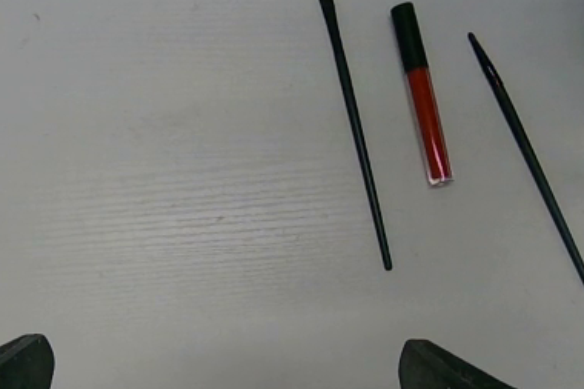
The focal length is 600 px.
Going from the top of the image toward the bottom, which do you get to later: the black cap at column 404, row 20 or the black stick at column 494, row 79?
the black stick

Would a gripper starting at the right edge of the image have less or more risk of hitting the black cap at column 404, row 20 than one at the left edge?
more

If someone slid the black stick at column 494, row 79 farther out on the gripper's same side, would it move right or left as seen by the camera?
right

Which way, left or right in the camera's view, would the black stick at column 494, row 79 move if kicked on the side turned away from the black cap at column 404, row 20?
left

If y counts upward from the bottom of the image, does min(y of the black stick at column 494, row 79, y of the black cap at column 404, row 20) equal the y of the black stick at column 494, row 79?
yes

